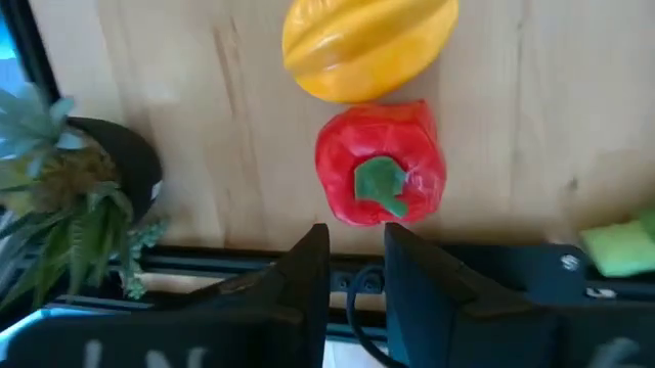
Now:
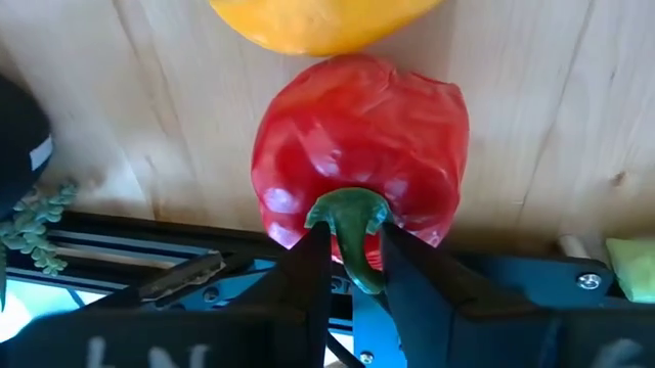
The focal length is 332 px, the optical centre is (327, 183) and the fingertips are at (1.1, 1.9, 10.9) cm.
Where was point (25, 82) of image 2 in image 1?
[153, 143]
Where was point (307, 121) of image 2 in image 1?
[344, 129]
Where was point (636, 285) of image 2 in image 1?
[604, 261]
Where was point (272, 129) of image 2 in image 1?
[324, 142]
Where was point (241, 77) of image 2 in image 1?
[303, 128]
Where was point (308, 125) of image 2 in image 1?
[344, 130]
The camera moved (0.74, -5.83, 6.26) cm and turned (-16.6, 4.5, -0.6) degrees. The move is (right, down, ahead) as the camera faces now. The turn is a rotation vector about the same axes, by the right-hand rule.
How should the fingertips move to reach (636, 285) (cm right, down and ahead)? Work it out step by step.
In image 1: (604, 261)
Lens distortion: small
With the camera's turn undone = (604, 261) rotated by (16.6, -4.5, 0.6) degrees = (556, 164)
Shift in y = 164 − 285 = -121 px
Pixels from centre = 164 − 183 = -19 px
Depth = (focal length × move down − pixels from centre × move ahead) / shift = (332 × (-5.83) − (-19) × 6.26) / (-121) = (-1935.56 − (-118.94)) / (-121) = -1816.62 / (-121) = 15.0 cm
Right of the camera ≈ 14.2 cm
Down from the camera ≈ 4.7 cm
From the fingertips = (right, down, depth) − fingertips = (14.2, 4.7, 15.0) − (1.1, 1.9, 10.9) = (13.1, 2.8, 4.1) cm
Would the fingertips close on that exact spot? no
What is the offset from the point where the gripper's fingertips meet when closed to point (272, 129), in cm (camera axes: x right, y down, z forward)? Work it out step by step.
In image 1: (324, 142)
Lens distortion: small
With the camera's turn undone = (324, 142) rotated by (16.6, -4.5, 0.6) degrees = (297, 37)
Shift in y = 37 − 129 = -92 px
Pixels from centre = 37 − 183 = -146 px
Depth = (focal length × move down − pixels from centre × move ahead) / shift = (332 × (-5.83) − (-146) × 6.26) / (-92) = (-1935.56 − (-913.96)) / (-92) = -1021.6 / (-92) = 11.1 cm
Right of the camera = (x − centre x) × depth / focal length = (272 − 327) × 11.1 / 332 = -1.8 cm
Down from the camera = (y − centre y) × depth / focal length = (129 − 183) × 11.1 / 332 = -1.8 cm
From the fingertips = (right, down, depth) − fingertips = (-1.8, -1.8, 11.1) − (1.1, 1.9, 10.9) = (-2.9, -3.7, 0.2) cm
Would the fingertips close on that exact spot? no
